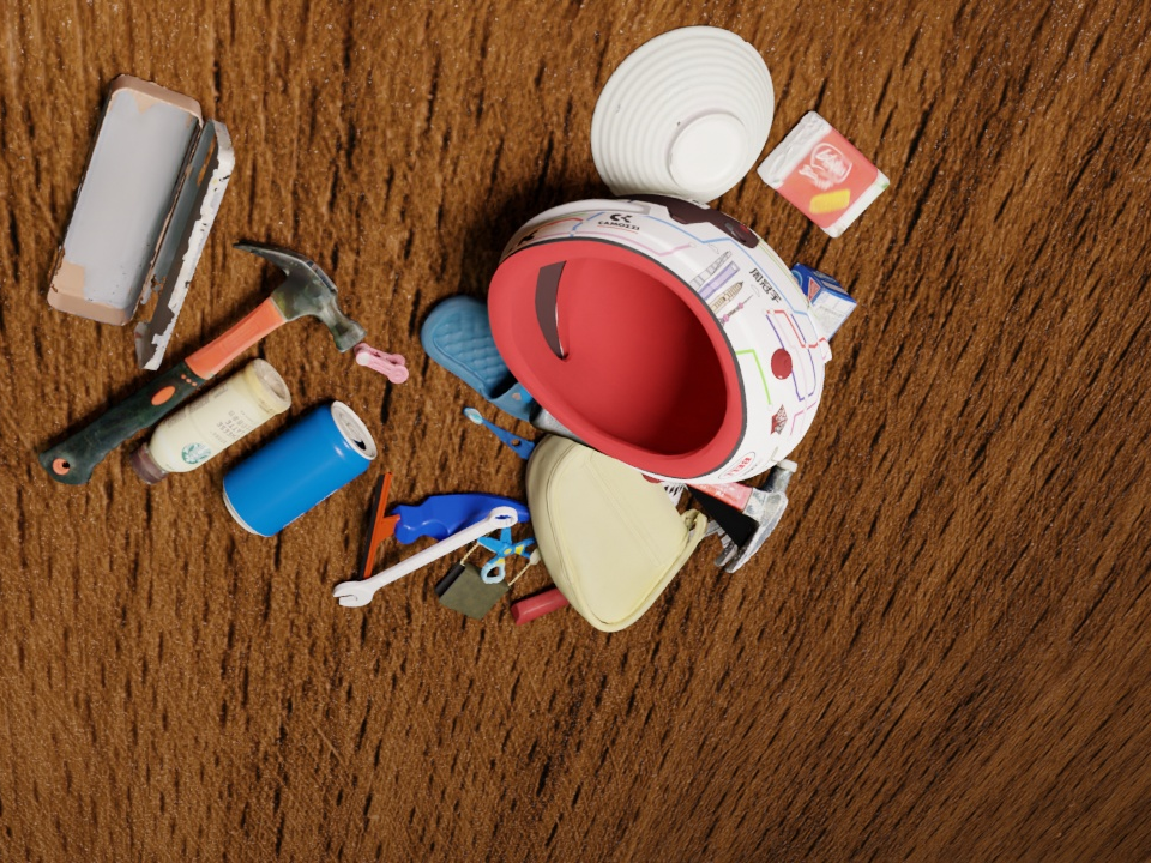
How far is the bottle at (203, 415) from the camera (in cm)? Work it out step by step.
Opposite edges: (136, 474), (281, 376)
Physical span across the line of sight ~ 16.9 cm
Span in pixels = sqrt((281 - 136)**2 + (474 - 376)**2) = 175 px
Focal length ~ 1100 px
Distance from the camera = focal length * physical span / span in pixels = 1100 * 16.9 / 175 = 106.2 cm
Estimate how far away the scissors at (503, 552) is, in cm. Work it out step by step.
Opposite edges: (482, 567), (534, 545)
Physical span across the line of sight ~ 6.4 cm
Span in pixels = sqrt((534 - 482)**2 + (567 - 545)**2) = 56 px
Distance from the camera = focal length * physical span / span in pixels = 1100 * 6.4 / 56 = 125.7 cm
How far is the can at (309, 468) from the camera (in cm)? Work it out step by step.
Opposite edges: (233, 517), (362, 421)
Physical span across the line of sight ~ 16.2 cm
Span in pixels = sqrt((362 - 233)**2 + (517 - 421)**2) = 161 px
Distance from the camera = focal length * physical span / span in pixels = 1100 * 16.2 / 161 = 110.7 cm
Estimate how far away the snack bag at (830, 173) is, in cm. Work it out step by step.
Opposite edges: (782, 139), (863, 212)
Physical span across the line of sight ~ 10.5 cm
Span in pixels = sqrt((863 - 782)**2 + (212 - 139)**2) = 109 px
Distance from the camera = focal length * physical span / span in pixels = 1100 * 10.5 / 109 = 106.0 cm
